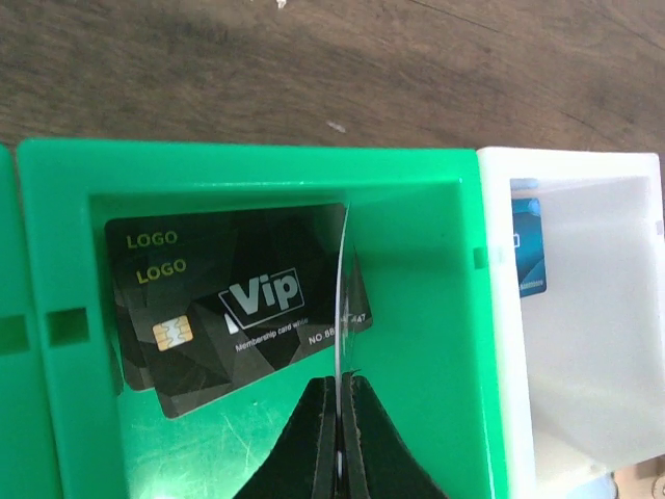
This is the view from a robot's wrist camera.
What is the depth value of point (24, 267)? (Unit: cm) I'd say 7.3cm.
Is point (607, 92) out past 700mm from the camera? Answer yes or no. No
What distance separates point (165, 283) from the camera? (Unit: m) About 0.128m.
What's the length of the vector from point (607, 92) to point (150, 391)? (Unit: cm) That's roughly 36.9cm.
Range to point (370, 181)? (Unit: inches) It's about 4.3in away.
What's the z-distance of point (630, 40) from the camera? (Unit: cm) About 33.0cm.
